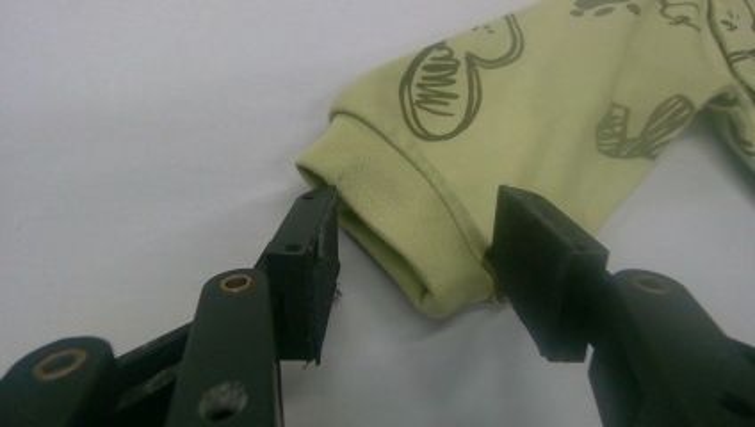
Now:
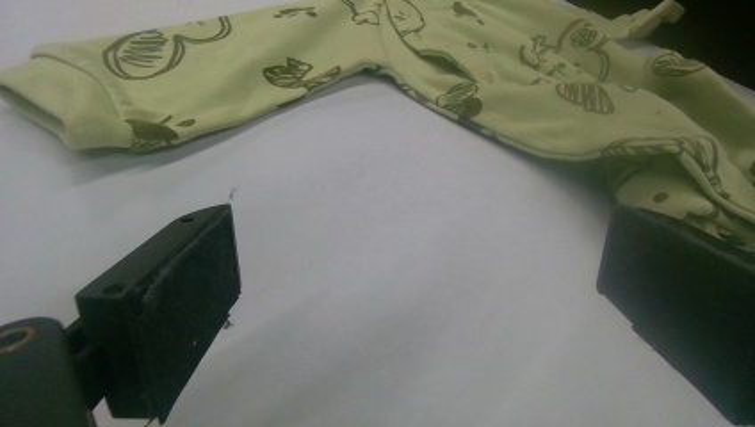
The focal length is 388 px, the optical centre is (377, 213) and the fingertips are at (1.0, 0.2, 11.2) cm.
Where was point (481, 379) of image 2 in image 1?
out of view
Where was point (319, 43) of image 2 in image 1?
[630, 61]
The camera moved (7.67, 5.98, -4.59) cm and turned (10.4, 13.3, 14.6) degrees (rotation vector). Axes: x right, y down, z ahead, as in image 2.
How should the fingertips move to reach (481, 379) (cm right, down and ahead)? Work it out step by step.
Same point in image 1: out of view, so can't triangulate
Estimated depth ~ 12.4 cm
Right of the camera = (x - centre x) * depth / focal length = (481 - 377) * 12.4 / 388 = 3.3 cm
Down from the camera = (y - centre y) * depth / focal length = (379 - 213) * 12.4 / 388 = 5.3 cm
Offset = (right, down, depth) - fingertips = (3.3, 5.3, 12.4) - (1.0, 0.2, 11.2) = (2.3, 5.1, 1.2) cm
Between the fingers? no
